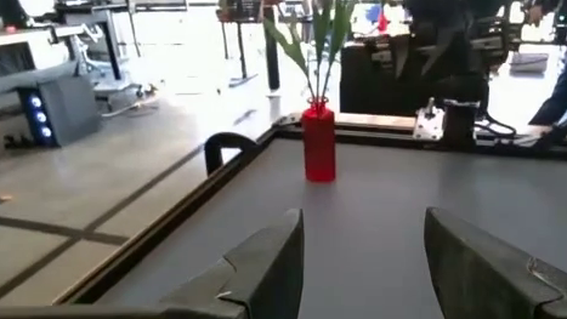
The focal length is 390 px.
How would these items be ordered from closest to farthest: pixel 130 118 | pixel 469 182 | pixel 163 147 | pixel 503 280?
pixel 503 280, pixel 469 182, pixel 163 147, pixel 130 118

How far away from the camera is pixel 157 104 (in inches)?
170.90

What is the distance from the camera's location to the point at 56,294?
70.00 inches

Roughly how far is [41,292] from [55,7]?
285.8cm

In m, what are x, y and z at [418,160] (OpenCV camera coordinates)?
(0.242, 0.002, 0.684)

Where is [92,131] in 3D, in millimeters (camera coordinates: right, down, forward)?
(-1666, -247, 3663)

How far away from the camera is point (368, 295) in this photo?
0.401 metres

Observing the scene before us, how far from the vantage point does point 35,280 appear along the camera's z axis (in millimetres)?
1878

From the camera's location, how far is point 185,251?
49.9 cm

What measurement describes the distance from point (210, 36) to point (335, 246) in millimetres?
4797

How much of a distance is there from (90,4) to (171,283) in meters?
4.142

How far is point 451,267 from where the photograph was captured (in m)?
0.082

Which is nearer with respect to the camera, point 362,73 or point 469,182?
point 469,182

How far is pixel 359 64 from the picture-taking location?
186.3cm

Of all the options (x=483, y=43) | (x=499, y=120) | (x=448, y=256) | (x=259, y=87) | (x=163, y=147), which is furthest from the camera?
(x=259, y=87)

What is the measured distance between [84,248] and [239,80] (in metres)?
3.220

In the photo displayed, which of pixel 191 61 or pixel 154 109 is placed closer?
pixel 154 109

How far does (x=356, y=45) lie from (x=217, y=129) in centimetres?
190.3

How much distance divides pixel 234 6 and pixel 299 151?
4.007 meters

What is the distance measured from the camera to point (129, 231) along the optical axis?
218.5 centimetres

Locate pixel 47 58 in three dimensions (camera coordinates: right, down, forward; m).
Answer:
(-1.990, -0.859, 3.568)

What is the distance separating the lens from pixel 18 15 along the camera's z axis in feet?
11.346

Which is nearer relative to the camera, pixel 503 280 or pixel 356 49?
pixel 503 280
